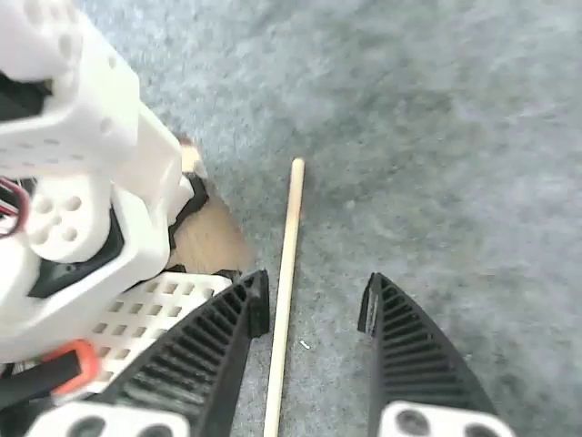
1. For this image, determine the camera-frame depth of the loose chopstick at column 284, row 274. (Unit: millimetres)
Depth: 184 mm.
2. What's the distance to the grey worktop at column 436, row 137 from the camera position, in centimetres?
Looks like 19.1 cm.
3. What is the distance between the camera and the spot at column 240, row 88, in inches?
Estimated at 8.5 in.
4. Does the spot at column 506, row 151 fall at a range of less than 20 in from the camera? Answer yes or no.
yes
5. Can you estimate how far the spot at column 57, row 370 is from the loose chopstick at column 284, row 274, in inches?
It's about 3.8 in.
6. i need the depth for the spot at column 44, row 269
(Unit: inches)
About 5.3 in from the camera.
